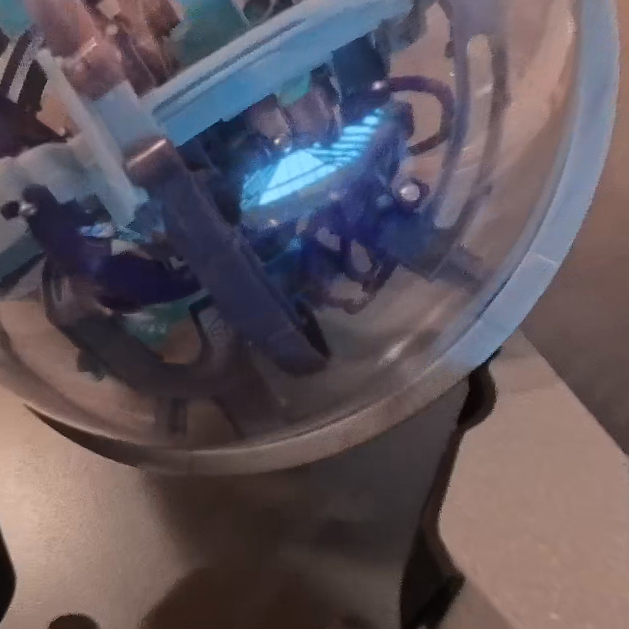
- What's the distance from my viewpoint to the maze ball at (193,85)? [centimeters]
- About 7.7 centimeters.
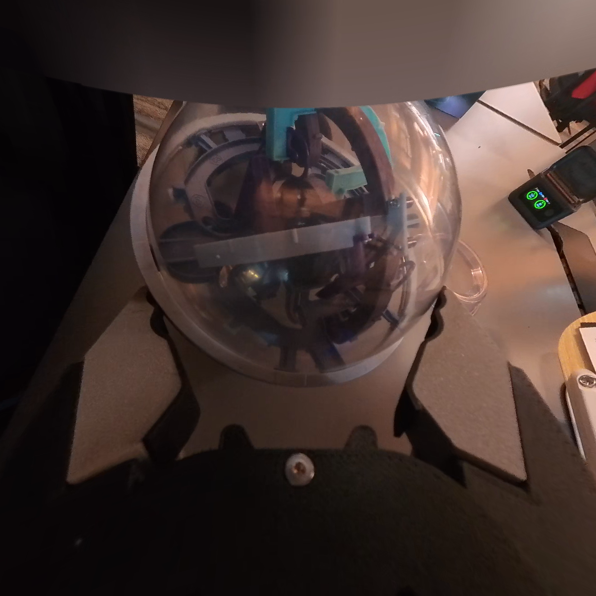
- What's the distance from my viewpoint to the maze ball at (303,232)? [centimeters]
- About 8.5 centimeters.
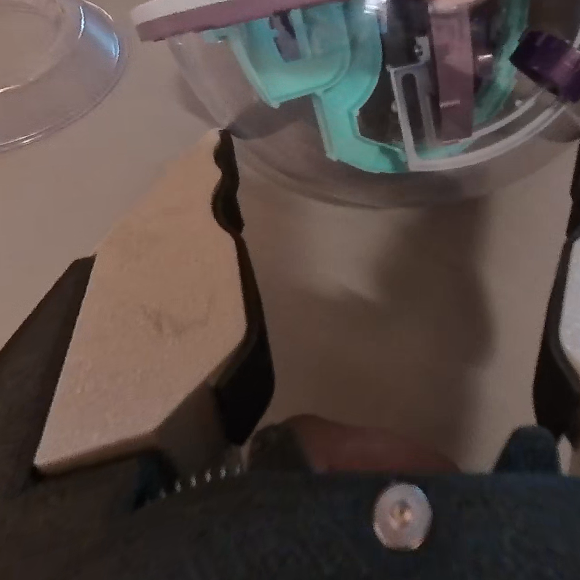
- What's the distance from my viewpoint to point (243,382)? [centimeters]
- About 7.8 centimeters.
